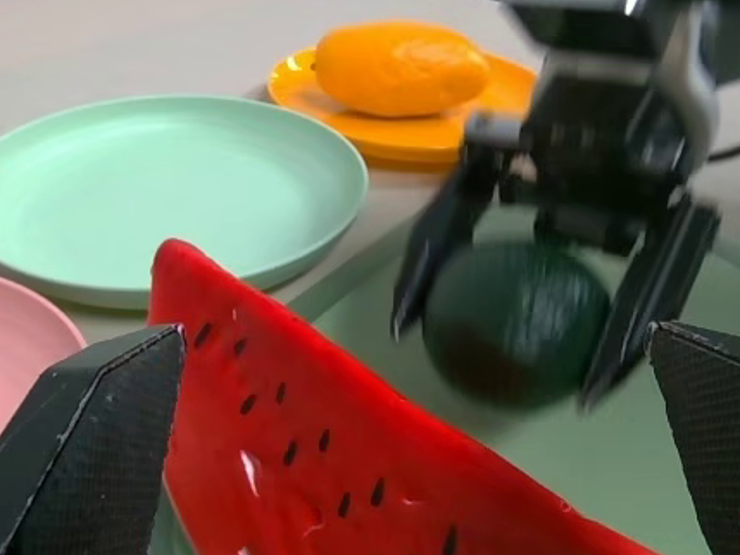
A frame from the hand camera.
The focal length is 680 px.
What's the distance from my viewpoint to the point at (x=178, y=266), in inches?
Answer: 6.7 inches.
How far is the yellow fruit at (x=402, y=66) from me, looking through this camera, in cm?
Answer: 41.7 centimetres.
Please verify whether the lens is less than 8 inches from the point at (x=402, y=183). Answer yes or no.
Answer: No.
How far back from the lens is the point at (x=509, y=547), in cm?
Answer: 12.1 centimetres.
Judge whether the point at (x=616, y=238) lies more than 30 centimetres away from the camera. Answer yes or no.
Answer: No.
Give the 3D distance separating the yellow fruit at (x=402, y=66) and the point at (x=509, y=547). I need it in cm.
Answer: 34.6 centimetres.
